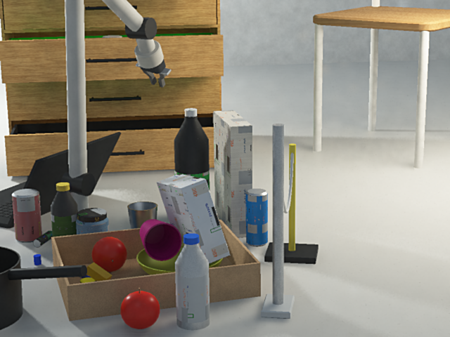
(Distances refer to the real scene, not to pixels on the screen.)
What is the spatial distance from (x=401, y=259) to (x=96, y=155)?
2.940 feet

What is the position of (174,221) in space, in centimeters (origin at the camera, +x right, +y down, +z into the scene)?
(-11.4, 11.8, 202.2)

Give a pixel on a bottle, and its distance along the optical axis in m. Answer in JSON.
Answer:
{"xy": [192, 286], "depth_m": 1.729}

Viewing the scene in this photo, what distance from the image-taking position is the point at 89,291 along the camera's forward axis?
1.797 metres

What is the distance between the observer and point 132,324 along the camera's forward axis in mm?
1733

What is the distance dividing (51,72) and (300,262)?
1112 mm

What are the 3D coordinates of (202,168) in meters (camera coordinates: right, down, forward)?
(-0.055, 0.001, 2.266)

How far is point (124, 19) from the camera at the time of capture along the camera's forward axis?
234.0 centimetres

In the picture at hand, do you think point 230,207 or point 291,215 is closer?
point 291,215

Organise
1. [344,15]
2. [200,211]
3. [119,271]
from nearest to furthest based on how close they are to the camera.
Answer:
1. [200,211]
2. [119,271]
3. [344,15]

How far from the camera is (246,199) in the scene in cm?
218.3

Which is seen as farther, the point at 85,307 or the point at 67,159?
the point at 67,159

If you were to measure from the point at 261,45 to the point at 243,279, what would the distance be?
10.488ft

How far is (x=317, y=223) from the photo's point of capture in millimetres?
2361

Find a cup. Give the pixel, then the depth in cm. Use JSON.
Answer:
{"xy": [160, 239], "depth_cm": 208.1}

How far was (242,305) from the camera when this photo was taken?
186.2 centimetres

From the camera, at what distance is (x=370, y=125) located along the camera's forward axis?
338.3 centimetres

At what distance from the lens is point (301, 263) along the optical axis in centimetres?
208.6

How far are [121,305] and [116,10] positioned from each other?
2.868 feet
